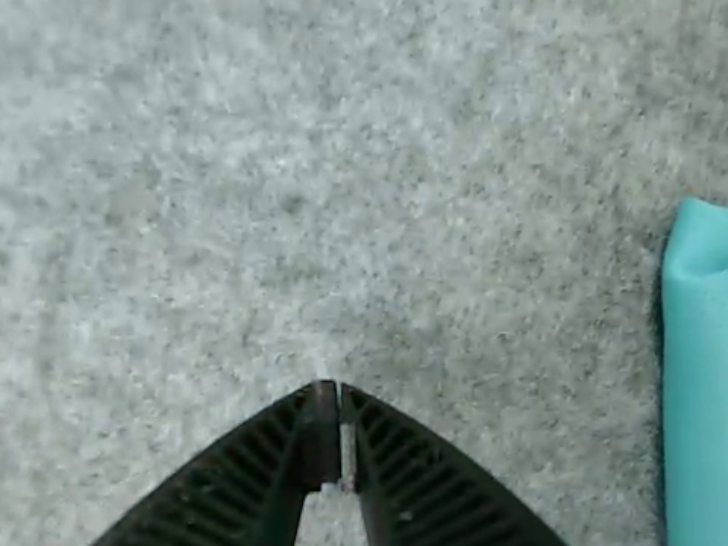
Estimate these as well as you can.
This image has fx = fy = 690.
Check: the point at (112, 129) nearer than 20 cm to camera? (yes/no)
yes
